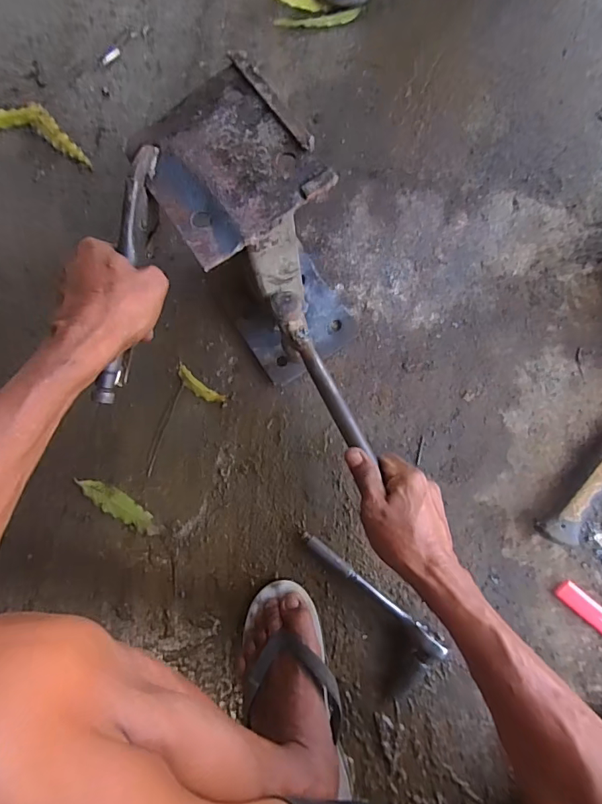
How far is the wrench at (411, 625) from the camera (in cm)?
51.5
